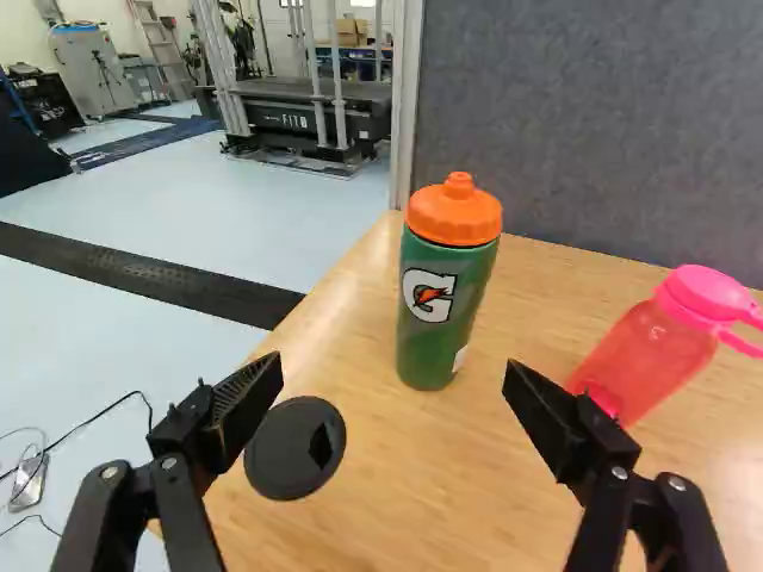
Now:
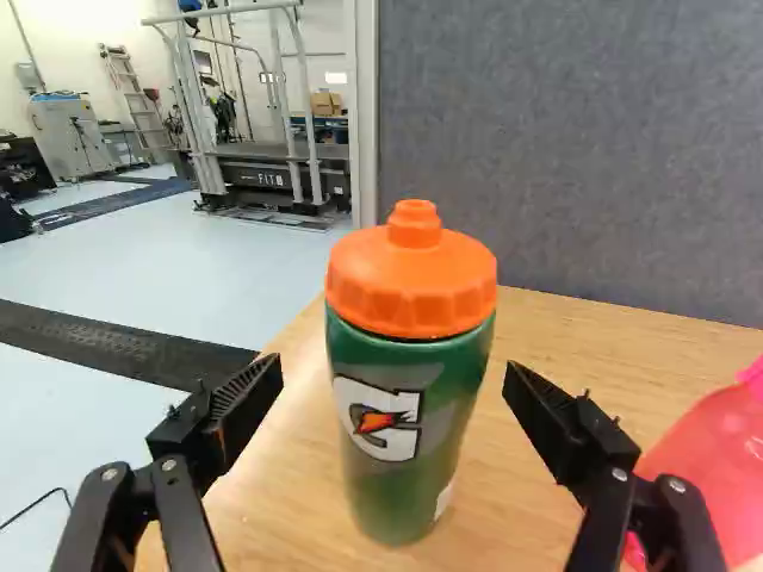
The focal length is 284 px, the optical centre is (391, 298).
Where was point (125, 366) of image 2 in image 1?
[178, 297]
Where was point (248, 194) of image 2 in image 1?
[272, 137]
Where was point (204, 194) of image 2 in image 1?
[229, 136]
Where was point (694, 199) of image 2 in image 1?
[698, 165]
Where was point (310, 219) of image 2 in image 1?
[334, 165]
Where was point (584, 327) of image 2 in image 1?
[583, 272]
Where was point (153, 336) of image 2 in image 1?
[198, 272]
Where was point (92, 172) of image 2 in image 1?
[116, 109]
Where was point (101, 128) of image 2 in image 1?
[122, 61]
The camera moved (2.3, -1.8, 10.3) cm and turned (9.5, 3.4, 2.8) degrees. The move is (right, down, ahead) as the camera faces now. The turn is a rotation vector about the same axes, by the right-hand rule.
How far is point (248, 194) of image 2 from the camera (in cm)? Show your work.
Match in image 1: (272, 137)
Lens distortion: small
Corrected for the turn = (272, 137) rotated by (-9.5, -3.4, -2.8) degrees = (255, 197)
Disparity in x = 255 − 248 = 7 px, too small to triangulate
Estimated depth ≈ 266.1 cm
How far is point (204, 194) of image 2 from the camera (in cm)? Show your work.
Match in image 1: (229, 136)
Lens distortion: small
Corrected for the turn = (229, 136) rotated by (-9.5, -3.4, -2.8) degrees = (213, 197)
Disparity in x = 213 − 204 = 9 px, too small to triangulate
Estimated depth ≈ 280.2 cm
